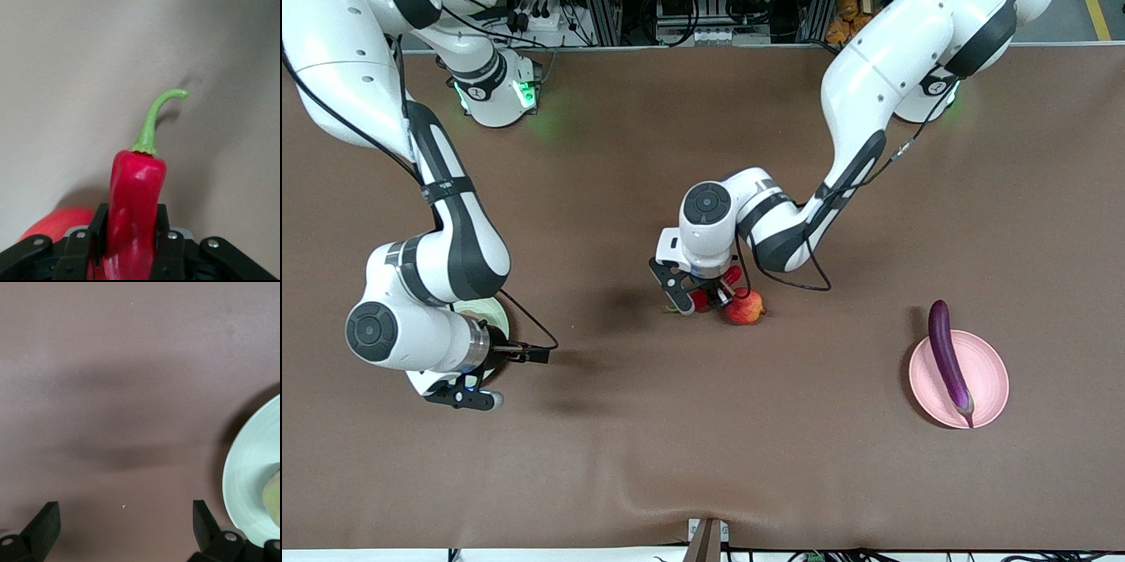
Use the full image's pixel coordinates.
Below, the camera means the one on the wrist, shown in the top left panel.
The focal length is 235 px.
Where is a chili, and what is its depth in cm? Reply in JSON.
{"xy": [133, 214], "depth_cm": 13.2}
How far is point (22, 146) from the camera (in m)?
0.204
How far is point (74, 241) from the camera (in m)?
0.111
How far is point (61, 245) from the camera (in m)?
0.116
